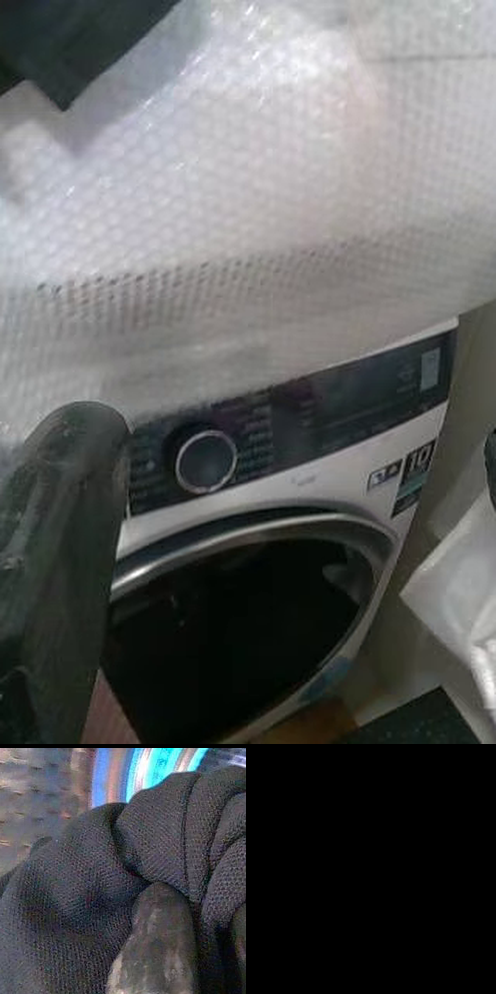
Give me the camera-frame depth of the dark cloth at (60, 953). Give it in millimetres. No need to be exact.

81

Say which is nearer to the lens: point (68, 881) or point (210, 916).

point (210, 916)

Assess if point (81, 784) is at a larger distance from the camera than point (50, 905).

yes

